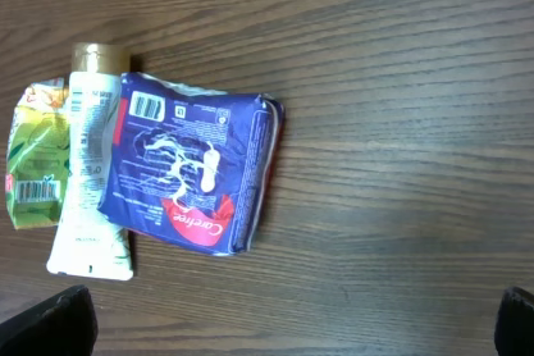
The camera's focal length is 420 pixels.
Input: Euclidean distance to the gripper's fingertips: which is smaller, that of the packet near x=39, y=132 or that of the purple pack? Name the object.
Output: purple pack
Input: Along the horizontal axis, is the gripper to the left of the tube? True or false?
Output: False.
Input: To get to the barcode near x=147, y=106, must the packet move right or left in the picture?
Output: right
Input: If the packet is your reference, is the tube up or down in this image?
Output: down
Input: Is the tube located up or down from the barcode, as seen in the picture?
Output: down
